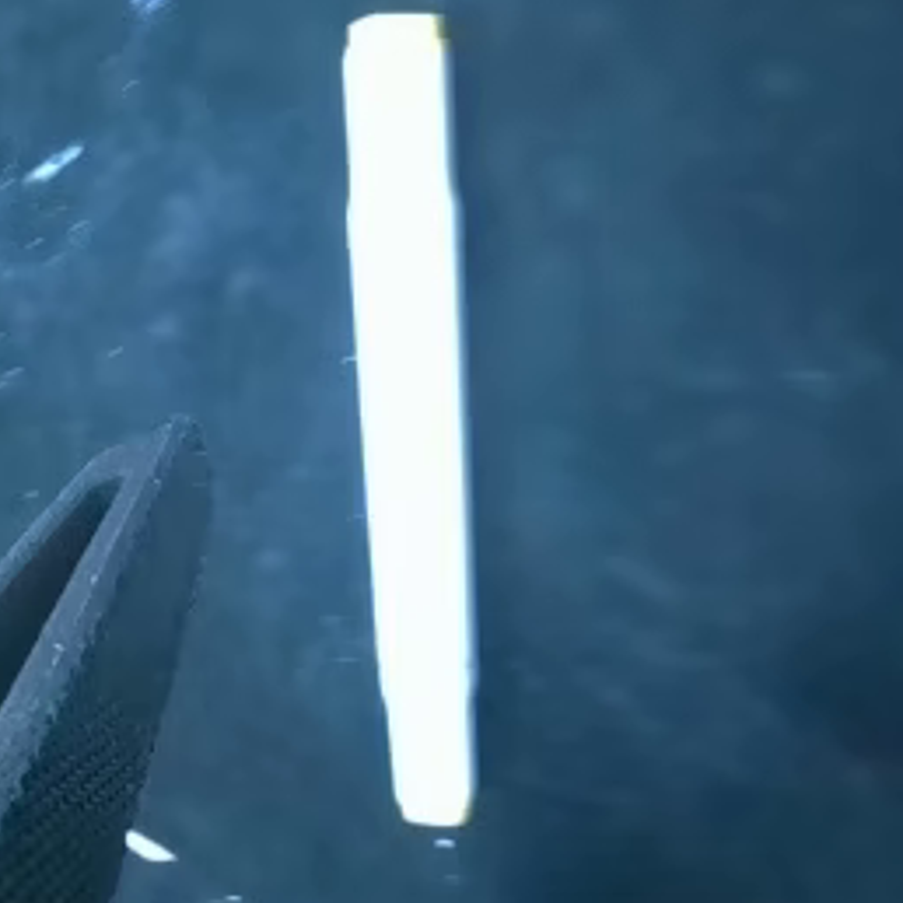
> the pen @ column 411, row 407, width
Roughly 2.0 cm
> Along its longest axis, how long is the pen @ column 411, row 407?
Roughly 15.3 cm
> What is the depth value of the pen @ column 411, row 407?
Roughly 20.5 cm
